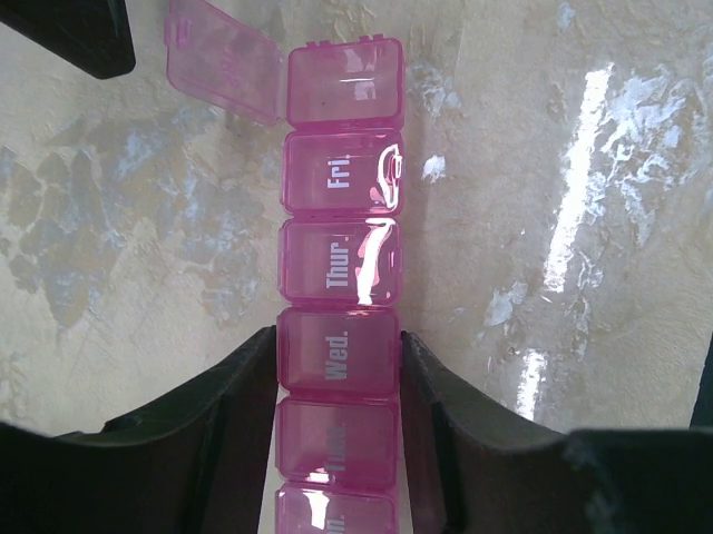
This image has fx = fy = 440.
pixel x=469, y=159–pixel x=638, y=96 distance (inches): 2.4
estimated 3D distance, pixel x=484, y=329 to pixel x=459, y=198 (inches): 2.0
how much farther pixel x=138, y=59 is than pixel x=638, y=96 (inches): 1.5
